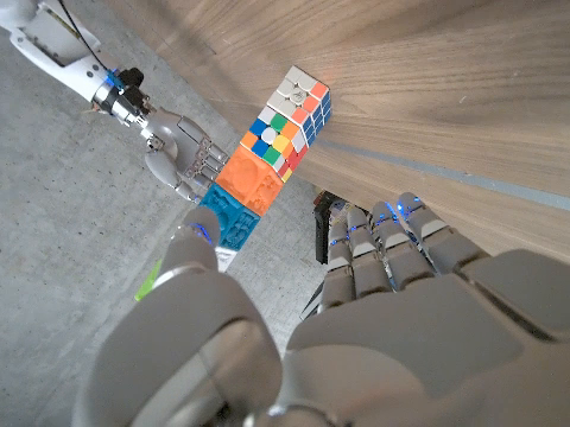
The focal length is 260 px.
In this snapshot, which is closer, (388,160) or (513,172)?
(513,172)

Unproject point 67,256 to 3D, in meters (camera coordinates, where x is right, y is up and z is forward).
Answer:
(-1.019, -0.192, 1.319)

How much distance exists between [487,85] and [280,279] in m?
1.516

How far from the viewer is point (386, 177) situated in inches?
18.79

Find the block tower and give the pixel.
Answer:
(268,160)

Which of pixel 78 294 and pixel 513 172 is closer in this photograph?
pixel 513 172

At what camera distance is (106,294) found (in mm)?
1412

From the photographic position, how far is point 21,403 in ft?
4.589

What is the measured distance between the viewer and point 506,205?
325 millimetres

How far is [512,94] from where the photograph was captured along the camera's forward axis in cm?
19.2

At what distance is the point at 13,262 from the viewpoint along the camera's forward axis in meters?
1.255

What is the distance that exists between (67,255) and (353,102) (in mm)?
1515

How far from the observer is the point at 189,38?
44.9 centimetres

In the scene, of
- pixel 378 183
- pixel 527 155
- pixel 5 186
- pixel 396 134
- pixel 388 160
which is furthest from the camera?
pixel 5 186

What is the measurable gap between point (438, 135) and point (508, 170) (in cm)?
7.9

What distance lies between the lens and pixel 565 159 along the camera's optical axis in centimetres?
21.1

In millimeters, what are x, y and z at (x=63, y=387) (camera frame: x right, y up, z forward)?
(-1160, -848, 1447)

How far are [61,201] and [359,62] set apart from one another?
4.816ft
